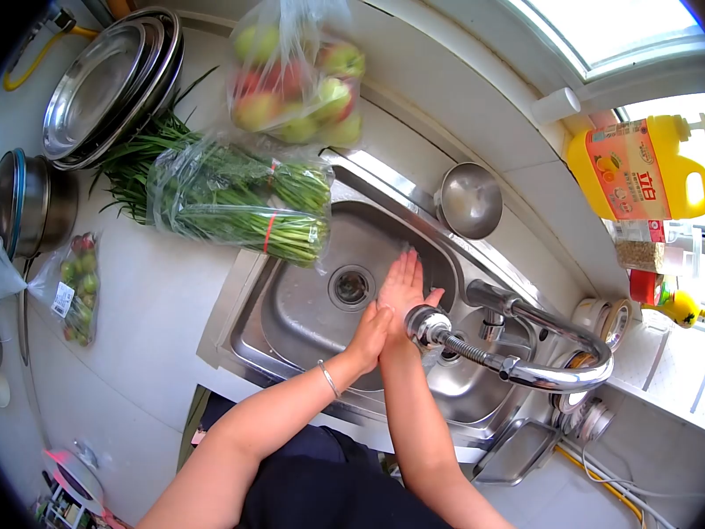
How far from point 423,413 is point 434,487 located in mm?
113

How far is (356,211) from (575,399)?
77.0 cm

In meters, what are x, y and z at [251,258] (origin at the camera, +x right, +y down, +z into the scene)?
(-0.156, -0.009, 0.400)

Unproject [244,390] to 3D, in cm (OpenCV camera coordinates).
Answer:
(-19.3, 22.0, 41.4)

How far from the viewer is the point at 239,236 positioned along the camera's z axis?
0.336 m

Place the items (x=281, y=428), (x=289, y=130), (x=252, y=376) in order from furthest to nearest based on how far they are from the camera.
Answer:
(x=252, y=376)
(x=289, y=130)
(x=281, y=428)

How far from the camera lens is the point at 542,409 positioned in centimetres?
60.5

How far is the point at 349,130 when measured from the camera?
348 mm

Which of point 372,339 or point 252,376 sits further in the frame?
point 252,376

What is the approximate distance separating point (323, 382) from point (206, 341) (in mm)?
221

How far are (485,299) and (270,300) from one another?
16.78 inches

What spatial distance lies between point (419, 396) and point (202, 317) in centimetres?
36.4

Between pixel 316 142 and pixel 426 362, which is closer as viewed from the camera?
pixel 316 142

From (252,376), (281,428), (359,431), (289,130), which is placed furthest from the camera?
(359,431)

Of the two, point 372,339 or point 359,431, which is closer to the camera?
point 372,339

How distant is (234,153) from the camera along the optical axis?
1.049 ft

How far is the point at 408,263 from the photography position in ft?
1.540

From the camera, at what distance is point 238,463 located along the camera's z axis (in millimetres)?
215

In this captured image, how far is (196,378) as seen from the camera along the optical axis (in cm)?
40.0

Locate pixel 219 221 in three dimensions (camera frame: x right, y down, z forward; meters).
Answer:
(-0.175, -0.058, 0.324)

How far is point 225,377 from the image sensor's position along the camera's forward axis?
0.408 meters

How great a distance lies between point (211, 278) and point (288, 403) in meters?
0.230

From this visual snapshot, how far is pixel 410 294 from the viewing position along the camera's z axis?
434mm
